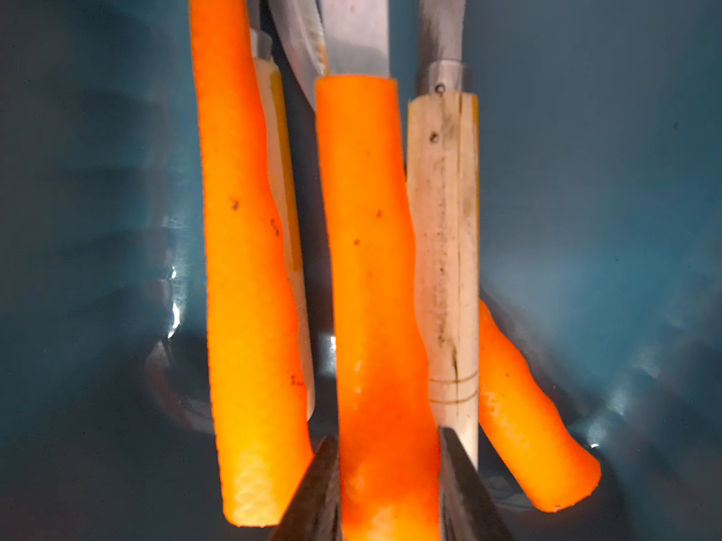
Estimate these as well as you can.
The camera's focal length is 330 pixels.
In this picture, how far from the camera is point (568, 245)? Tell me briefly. Depth: 122 mm.
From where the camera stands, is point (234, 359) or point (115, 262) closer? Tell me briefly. Point (234, 359) is in front.
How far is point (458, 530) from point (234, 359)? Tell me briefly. Roughly 72 mm.
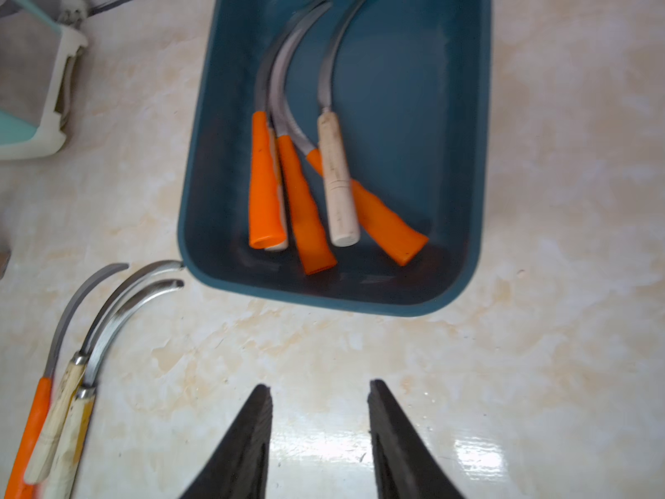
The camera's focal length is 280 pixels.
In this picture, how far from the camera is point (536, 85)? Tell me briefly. Depth: 269 mm.
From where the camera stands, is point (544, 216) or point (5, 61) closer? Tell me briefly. Point (544, 216) is in front.
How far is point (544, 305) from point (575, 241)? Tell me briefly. Roughly 58 mm.
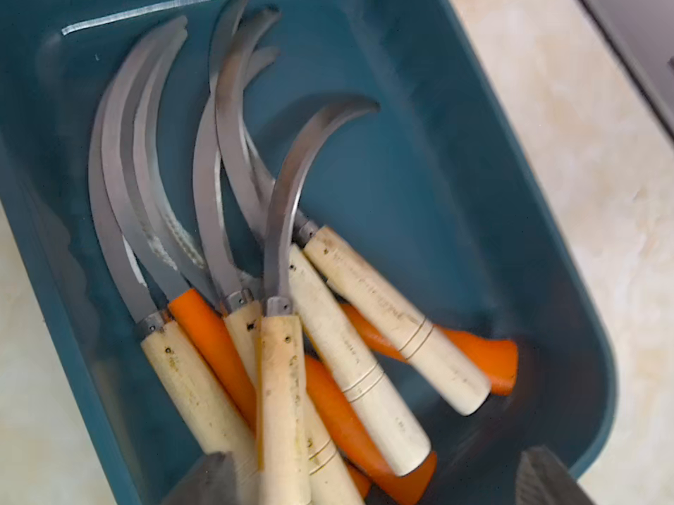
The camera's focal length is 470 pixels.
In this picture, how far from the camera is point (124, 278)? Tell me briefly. Depth: 251 mm.
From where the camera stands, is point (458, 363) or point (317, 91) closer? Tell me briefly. Point (458, 363) is in front.
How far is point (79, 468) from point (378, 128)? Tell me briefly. Roughly 241 mm.
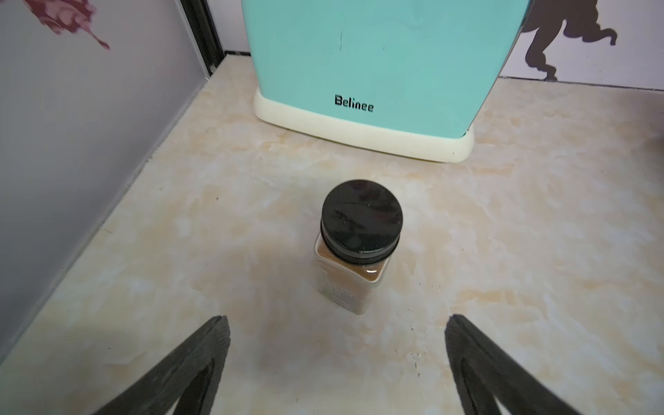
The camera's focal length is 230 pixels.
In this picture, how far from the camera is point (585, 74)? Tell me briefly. Depth: 425 mm.
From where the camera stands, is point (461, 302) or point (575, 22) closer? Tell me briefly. Point (461, 302) is in front.
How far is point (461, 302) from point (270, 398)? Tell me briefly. Roughly 160 mm.
